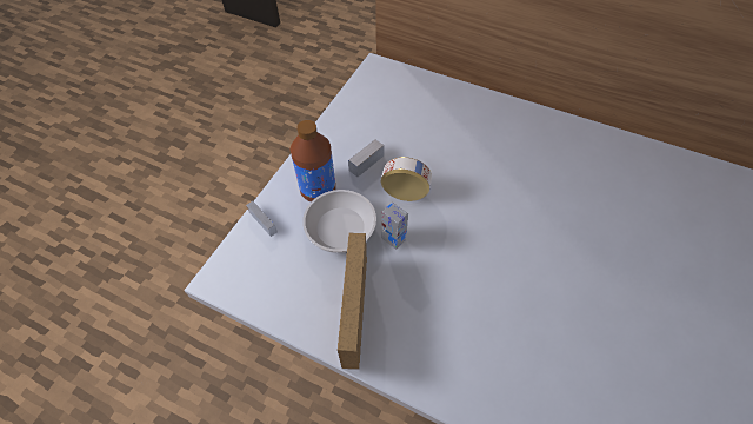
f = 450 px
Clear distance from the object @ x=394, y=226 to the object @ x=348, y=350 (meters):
0.048 m
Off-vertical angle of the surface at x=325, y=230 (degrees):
90 degrees
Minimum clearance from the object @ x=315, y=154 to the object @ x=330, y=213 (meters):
0.007 m
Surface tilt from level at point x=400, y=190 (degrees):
90 degrees
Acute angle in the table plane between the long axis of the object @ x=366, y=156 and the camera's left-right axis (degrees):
47 degrees
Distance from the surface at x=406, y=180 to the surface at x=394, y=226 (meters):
0.096 m
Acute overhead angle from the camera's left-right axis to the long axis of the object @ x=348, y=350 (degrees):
87 degrees
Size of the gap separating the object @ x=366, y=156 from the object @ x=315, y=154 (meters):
0.035 m
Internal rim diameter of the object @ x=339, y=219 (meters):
0.114 m
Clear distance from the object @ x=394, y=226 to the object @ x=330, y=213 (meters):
0.011 m
